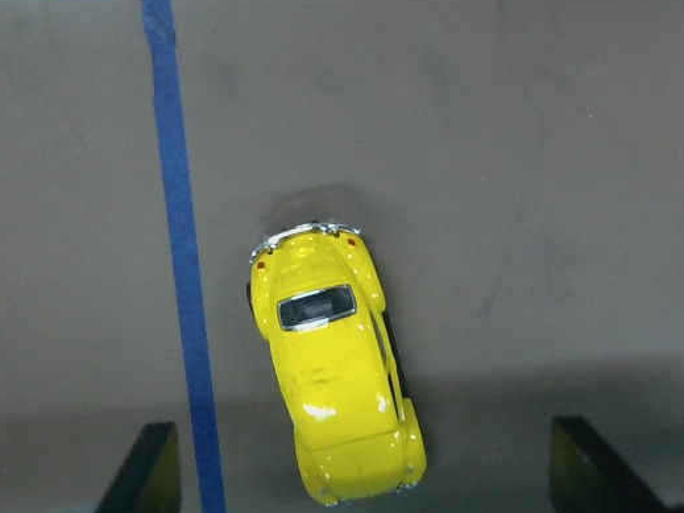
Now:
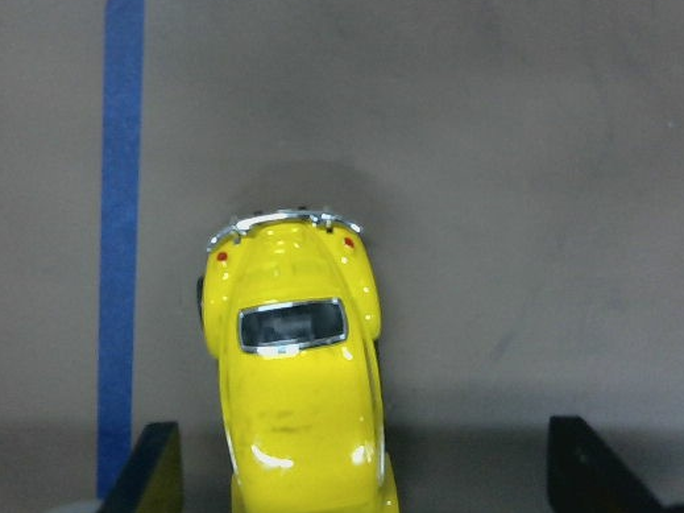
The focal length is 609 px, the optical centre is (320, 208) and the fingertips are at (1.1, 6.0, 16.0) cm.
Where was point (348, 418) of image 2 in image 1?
[364, 368]
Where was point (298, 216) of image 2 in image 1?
[312, 228]
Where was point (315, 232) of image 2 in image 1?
[326, 238]
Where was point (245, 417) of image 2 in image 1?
[291, 376]
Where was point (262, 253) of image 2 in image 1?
[289, 259]
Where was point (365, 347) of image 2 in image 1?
[373, 317]
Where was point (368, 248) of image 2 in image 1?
[368, 244]
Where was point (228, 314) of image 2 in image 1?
[271, 305]
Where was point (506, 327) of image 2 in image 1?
[488, 290]
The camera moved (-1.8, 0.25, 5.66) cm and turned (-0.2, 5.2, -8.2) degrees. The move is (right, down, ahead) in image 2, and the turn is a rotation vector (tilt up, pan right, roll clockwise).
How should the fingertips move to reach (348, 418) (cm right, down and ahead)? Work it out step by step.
Match in image 1: (364, 368)
Lens distortion: small
Without the rotation = (364, 368) rotated by (0.2, -5.2, 8.2) degrees = (286, 366)
Shift in x = 286 - 348 = -62 px
Pixels from centre = 286 - 320 = -34 px
Depth = (focal length * move right - pixels from centre * move ahead) / shift = (609 * (-1.8) - (-34) * 5.66) / (-62) = (-1096.2 - (-192.44)) / (-62) = -903.76 / (-62) = 14.6 cm
Right of the camera = (x - centre x) * depth / focal length = (348 - 320) * 14.6 / 609 = 0.7 cm
Down from the camera = (y - centre y) * depth / focal length = (418 - 208) * 14.6 / 609 = 5.0 cm
From the fingertips = (right, down, depth) - fingertips = (0.7, 5.0, 14.6) - (1.1, 6.0, 16.0) = (-0.4, -1.0, -1.4) cm
Between the fingers? maybe
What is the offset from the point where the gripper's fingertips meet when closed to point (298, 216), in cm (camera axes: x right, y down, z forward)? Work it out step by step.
Match in image 1: (312, 228)
Lens distortion: small
Without the rotation = (312, 228) rotated by (0.2, -5.2, 8.2) degrees = (254, 221)
Shift in x = 254 - 298 = -44 px
Pixels from centre = 254 - 320 = -66 px
Depth = (focal length * move right - pixels from centre * move ahead) / shift = (609 * (-1.8) - (-66) * 5.66) / (-44) = (-1096.2 - (-373.56)) / (-44) = -722.64 / (-44) = 16.4 cm
Right of the camera = (x - centre x) * depth / focal length = (298 - 320) * 16.4 / 609 = -0.6 cm
Down from the camera = (y - centre y) * depth / focal length = (216 - 208) * 16.4 / 609 = 0.2 cm
From the fingertips = (right, down, depth) - fingertips = (-0.6, 0.2, 16.4) - (1.1, 6.0, 16.0) = (-1.7, -5.8, 0.4) cm
Between the fingers? no
